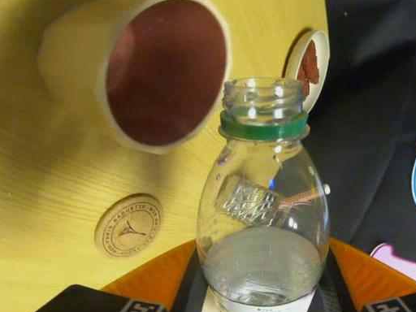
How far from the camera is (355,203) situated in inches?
21.92

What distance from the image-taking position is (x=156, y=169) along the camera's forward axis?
0.32 m

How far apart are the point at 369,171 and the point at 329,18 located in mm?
657

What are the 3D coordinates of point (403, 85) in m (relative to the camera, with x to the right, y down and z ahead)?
(0.549, -0.224, 0.583)

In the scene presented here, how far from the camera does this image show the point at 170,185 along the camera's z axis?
14.04 inches

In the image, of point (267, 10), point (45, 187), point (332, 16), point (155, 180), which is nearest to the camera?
point (45, 187)

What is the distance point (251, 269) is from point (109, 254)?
252 millimetres

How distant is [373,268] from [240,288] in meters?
0.06

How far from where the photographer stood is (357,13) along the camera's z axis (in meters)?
0.70

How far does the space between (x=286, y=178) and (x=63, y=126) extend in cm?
18.4

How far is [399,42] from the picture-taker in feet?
2.06

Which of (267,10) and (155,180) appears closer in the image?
(155,180)

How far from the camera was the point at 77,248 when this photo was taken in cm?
24.6

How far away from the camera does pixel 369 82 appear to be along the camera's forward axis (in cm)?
63.7

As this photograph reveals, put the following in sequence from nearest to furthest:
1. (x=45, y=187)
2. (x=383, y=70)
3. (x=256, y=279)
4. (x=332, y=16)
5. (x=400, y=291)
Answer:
(x=400, y=291), (x=256, y=279), (x=45, y=187), (x=383, y=70), (x=332, y=16)

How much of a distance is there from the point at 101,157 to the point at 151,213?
129mm

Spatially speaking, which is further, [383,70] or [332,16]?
[332,16]

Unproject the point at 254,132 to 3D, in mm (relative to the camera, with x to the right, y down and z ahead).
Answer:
(16, -9, 91)

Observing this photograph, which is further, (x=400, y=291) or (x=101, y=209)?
(x=101, y=209)

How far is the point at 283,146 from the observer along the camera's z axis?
0.10 m

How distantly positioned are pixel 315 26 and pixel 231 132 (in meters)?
0.66

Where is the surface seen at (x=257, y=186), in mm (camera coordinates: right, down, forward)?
(18, 13, 97)

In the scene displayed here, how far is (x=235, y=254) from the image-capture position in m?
0.10
